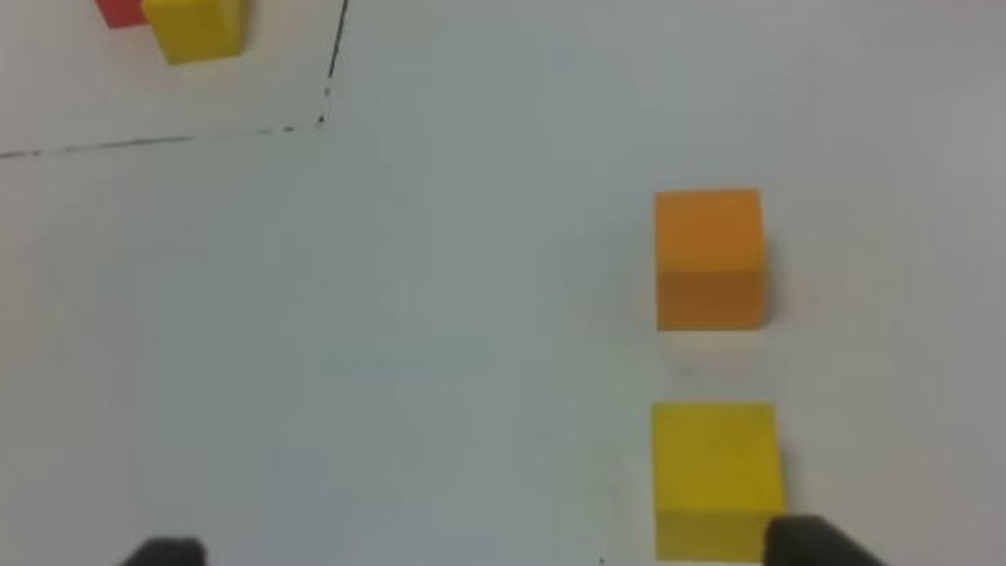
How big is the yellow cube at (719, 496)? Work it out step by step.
Real span ~ 5.4 cm
Edges: (719, 403), (719, 561)
Apparent span = 561 - 403 = 158 px
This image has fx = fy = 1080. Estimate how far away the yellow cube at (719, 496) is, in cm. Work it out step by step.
Depth = focal length * real span / apparent span = 1080 * 5.4 / 158 = 36.9 cm
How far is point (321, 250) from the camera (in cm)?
49.6
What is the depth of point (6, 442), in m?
0.451
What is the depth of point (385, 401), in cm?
43.7
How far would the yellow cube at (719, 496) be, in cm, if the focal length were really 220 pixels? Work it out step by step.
Depth = focal length * real span / apparent span = 220 * 5.4 / 158 = 7.5 cm
